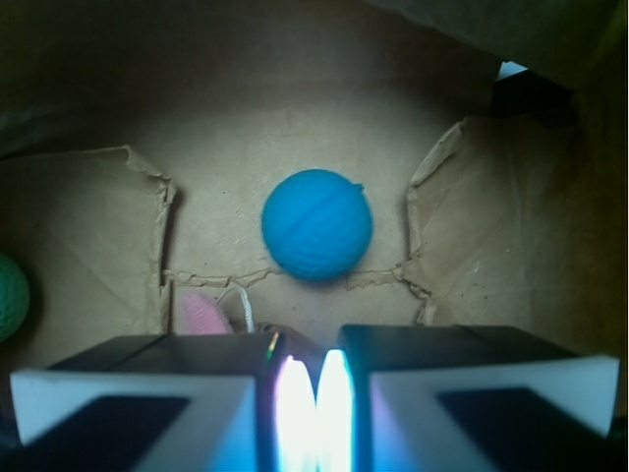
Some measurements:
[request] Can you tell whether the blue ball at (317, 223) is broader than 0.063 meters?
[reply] no
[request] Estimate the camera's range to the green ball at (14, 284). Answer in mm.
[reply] 117 millimeters
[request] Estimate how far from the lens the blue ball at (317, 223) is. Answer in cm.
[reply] 11.1 centimeters
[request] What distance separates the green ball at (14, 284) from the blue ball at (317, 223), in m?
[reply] 0.120 meters
